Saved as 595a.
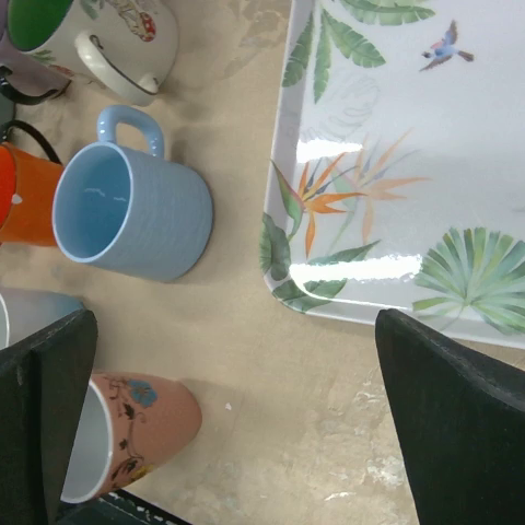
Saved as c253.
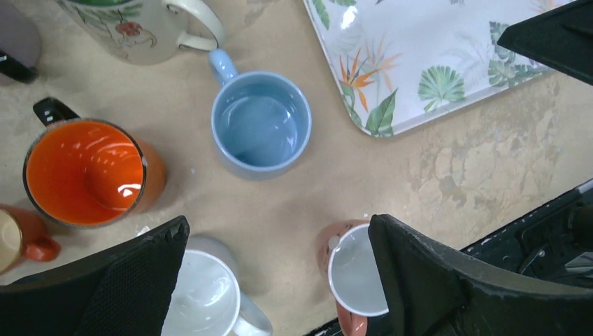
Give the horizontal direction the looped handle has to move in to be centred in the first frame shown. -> Right.
